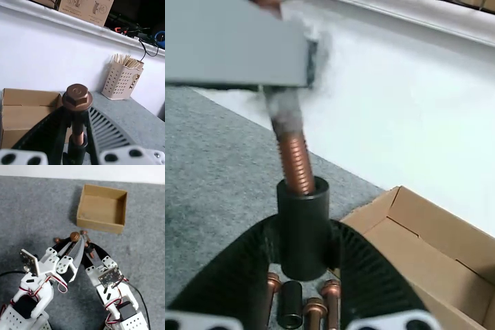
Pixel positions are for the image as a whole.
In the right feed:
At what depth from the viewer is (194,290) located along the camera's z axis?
0.080 m

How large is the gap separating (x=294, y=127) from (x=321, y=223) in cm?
3.4

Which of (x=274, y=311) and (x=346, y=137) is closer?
(x=274, y=311)

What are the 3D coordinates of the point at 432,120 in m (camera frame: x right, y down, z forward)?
(0.145, -0.063, 0.441)

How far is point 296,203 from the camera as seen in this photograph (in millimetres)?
99

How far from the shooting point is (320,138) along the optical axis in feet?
1.719

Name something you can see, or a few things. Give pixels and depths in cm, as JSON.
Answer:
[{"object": "loose black sleeve", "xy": [292, 313], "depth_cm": 23.1}]

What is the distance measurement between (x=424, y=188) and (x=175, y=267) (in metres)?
0.347

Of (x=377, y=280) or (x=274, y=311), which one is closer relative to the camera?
(x=377, y=280)

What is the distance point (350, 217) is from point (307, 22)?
0.331m

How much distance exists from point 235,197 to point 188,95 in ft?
1.116

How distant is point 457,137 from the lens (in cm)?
43.3

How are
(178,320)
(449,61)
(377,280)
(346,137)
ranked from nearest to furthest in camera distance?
1. (178,320)
2. (377,280)
3. (449,61)
4. (346,137)

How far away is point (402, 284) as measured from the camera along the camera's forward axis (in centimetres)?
8.9

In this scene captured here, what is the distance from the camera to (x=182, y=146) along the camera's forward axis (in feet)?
1.378

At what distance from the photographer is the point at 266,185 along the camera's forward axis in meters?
0.396

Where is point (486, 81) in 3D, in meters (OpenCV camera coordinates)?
(0.202, -0.108, 0.406)

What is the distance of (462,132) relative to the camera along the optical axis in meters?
0.429
